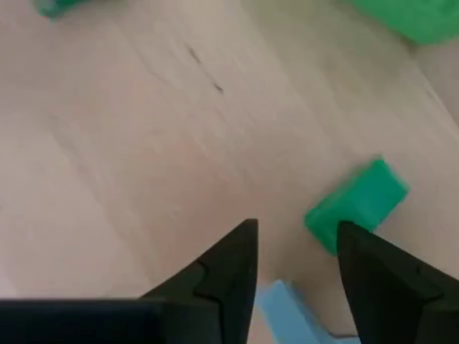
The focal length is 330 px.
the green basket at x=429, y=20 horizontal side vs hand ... right
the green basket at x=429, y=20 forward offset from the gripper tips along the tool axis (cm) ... 2.4
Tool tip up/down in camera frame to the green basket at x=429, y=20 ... up
